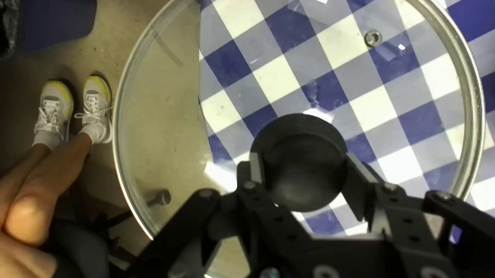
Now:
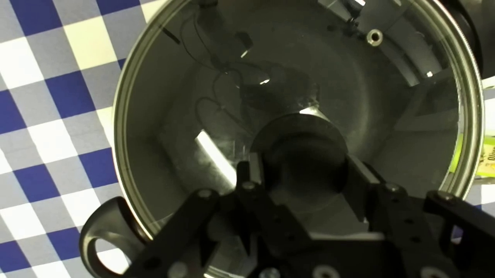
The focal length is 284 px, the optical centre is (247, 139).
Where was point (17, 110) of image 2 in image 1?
[340, 87]
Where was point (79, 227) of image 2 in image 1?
hidden
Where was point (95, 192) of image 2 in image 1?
[412, 148]
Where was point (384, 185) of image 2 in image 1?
on the gripper
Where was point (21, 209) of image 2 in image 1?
hidden
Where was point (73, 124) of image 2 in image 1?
[394, 86]
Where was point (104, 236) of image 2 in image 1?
out of view
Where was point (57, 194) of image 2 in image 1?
[374, 158]
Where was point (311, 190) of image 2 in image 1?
moved
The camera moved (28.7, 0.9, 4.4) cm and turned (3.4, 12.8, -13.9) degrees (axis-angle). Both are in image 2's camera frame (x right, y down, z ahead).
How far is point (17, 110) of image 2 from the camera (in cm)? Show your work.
Match in image 1: (340, 87)
Lens distortion: small
With the camera's turn undone = (340, 87) rotated by (-3.4, -12.8, 13.9) degrees = (281, 121)
Disparity in x = 281 - 17 = 264 px
Pixels from centre = 281 - 247 = 34 px
Depth = (focal length * move right - pixels from centre * move ahead) / disparity = (284 * 28.7 - 34 * 4.4) / 264 = (8150.8 - 149.6) / 264 = 8001.2 / 264 = 30.3 cm
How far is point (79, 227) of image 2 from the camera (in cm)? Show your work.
Match in image 1: hidden, so can't triangulate
Estimated depth ≈ 34.8 cm
